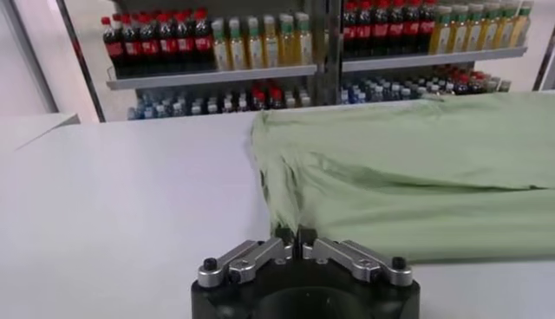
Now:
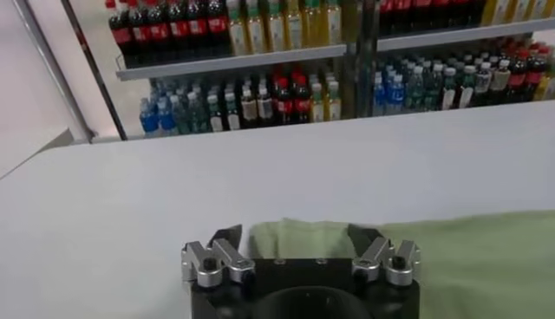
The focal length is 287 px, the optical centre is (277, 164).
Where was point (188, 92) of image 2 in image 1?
[174, 103]
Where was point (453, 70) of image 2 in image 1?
[408, 90]
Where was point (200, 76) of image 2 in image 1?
[185, 90]
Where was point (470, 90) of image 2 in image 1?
hidden
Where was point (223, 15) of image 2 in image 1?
[208, 35]
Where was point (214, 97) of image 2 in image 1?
[198, 108]
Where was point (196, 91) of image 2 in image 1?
[181, 102]
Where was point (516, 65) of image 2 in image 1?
[459, 88]
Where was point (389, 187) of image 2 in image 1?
[328, 143]
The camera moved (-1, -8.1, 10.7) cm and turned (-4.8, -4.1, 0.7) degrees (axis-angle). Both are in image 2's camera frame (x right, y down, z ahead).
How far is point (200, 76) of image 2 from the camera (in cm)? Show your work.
In image 1: (185, 90)
Lens distortion: small
Corrected for the turn = (185, 90) rotated by (4.8, 4.1, -0.7) degrees = (204, 67)
Disparity in y = 67 - 76 = -9 px, too small to triangulate
Depth ≈ 135.2 cm
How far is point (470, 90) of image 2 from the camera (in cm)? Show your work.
In image 1: hidden, so can't triangulate
Depth ≈ 117.8 cm
